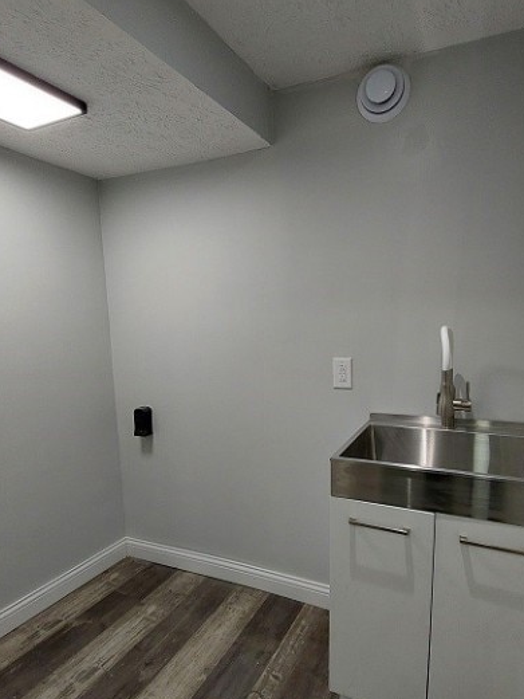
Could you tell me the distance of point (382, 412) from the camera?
5.88 feet

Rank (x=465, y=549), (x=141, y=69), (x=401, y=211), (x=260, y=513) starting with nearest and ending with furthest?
1. (x=465, y=549)
2. (x=141, y=69)
3. (x=401, y=211)
4. (x=260, y=513)

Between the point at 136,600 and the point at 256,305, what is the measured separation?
166 cm

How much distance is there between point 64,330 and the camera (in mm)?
2270

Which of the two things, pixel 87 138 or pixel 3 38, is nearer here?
pixel 3 38

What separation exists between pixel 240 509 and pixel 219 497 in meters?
0.14

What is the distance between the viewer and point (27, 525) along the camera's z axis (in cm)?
207

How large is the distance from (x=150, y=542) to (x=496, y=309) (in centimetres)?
230

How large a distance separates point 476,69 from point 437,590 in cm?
184

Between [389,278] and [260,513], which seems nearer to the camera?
[389,278]

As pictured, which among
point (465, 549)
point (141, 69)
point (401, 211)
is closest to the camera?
point (465, 549)

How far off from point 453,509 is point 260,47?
5.89ft

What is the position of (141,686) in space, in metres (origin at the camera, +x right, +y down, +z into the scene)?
(-0.47, 1.35, 1.61)

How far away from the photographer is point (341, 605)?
4.40 ft

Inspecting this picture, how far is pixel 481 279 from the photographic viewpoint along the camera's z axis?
1582 mm

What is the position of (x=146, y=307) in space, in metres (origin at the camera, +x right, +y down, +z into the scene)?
(-0.62, -0.22, 2.37)

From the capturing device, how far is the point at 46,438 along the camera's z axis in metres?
2.17

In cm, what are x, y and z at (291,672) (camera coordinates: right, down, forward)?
(13, 133, 161)

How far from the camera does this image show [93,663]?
5.73 ft

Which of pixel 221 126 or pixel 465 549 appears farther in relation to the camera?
pixel 221 126

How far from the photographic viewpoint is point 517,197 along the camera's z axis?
1504 millimetres

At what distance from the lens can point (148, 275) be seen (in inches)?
92.2

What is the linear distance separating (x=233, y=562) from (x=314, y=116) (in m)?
2.27
